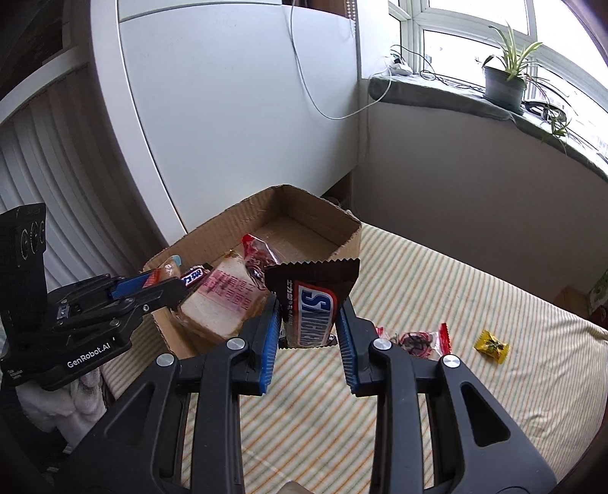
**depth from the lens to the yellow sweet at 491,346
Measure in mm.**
Looking through the camera, the yellow sweet at 491,346 is about 192 mm away.

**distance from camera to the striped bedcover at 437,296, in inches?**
In this image, the depth of the striped bedcover at 437,296 is roughly 10.3 in.

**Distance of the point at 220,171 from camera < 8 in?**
no

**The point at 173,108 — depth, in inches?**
From the lens, the point at 173,108 is about 9.9 in away.

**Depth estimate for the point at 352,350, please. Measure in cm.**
From the lens, the point at 352,350 is about 7.7 cm away.

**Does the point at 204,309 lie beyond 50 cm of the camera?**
no

